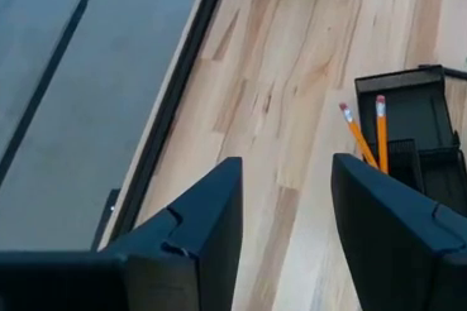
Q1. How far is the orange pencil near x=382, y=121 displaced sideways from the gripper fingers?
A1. 0.117m to the right

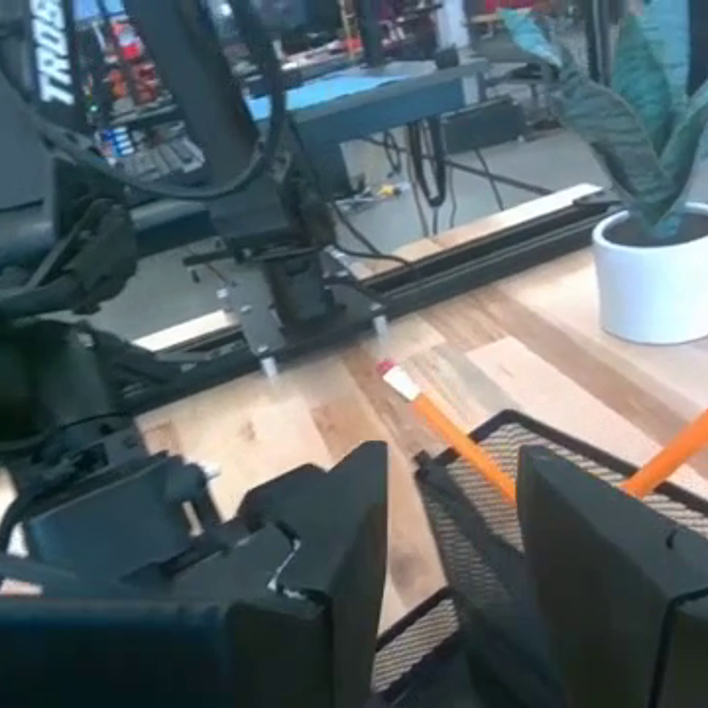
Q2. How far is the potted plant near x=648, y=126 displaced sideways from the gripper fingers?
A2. 0.151m to the right

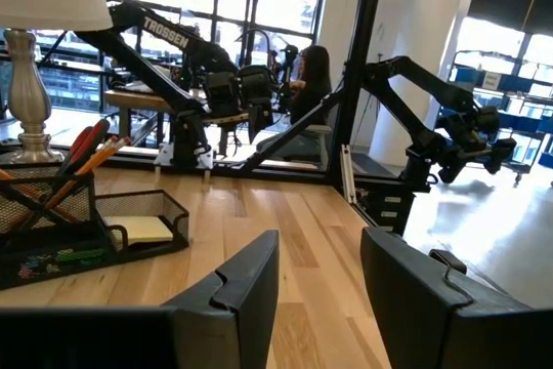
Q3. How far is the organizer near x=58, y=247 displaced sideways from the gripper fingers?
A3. 0.274m to the left

